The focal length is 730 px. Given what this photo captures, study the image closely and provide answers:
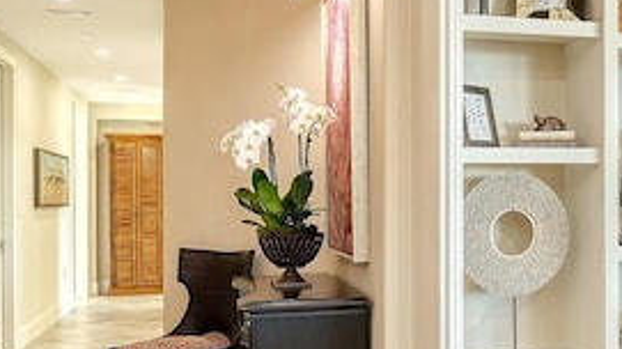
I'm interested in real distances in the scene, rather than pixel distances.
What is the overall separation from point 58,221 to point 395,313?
6.38 metres

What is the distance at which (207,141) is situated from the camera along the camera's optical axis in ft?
14.9

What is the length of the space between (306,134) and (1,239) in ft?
13.6

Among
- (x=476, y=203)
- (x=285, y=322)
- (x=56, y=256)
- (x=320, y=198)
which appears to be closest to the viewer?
(x=476, y=203)

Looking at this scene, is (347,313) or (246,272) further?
(246,272)

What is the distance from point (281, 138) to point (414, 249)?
182 cm

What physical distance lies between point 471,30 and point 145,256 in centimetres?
858

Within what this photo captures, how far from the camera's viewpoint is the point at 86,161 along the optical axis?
9854 millimetres

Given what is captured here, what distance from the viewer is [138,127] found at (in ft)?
34.1

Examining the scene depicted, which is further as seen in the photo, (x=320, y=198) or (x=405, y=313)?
(x=320, y=198)

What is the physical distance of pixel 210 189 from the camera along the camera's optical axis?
4.55m

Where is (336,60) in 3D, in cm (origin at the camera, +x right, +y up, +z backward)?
(13, 53, -346)

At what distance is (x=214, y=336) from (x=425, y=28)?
94.7 inches

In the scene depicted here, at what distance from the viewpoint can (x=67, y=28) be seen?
597 cm

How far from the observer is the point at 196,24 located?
181 inches

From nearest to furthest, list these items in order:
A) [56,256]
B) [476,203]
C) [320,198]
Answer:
[476,203], [320,198], [56,256]

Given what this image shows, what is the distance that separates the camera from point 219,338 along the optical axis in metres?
4.10

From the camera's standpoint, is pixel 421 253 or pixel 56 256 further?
pixel 56 256

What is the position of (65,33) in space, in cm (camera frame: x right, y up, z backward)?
(-186, 109, -612)

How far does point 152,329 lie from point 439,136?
582cm

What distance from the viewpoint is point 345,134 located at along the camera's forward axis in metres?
3.13

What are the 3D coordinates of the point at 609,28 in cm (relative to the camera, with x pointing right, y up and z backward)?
(98, 48, -229)

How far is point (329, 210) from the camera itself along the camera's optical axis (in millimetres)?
3559
